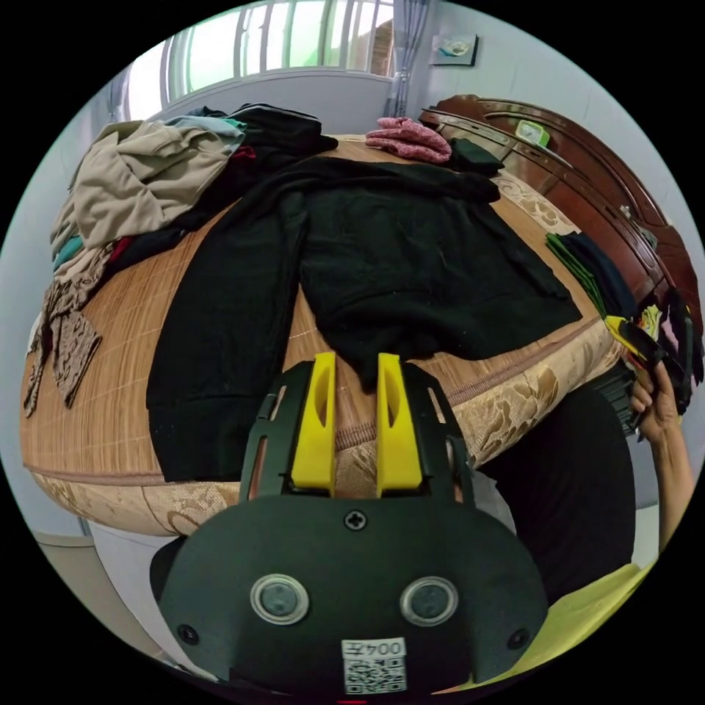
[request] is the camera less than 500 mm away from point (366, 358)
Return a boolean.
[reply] true
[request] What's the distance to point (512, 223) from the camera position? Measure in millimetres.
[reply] 482 mm
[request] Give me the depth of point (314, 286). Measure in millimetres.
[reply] 245 mm
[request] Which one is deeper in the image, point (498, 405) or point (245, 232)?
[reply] point (245, 232)
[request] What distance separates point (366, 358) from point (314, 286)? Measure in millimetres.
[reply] 116 mm
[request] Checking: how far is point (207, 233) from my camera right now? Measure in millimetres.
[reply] 312 mm
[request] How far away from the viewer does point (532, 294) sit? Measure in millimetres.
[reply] 286 mm
